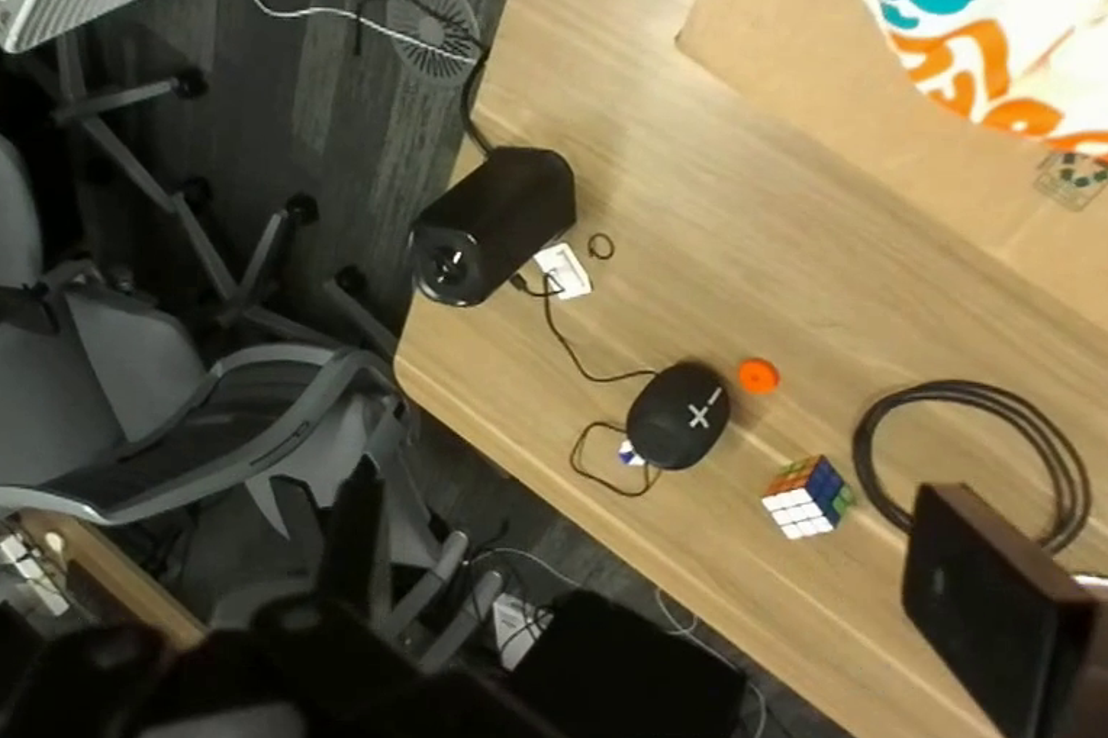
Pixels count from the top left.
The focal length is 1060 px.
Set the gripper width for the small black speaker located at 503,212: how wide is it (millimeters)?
106 millimeters
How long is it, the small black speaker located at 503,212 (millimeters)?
200 millimeters
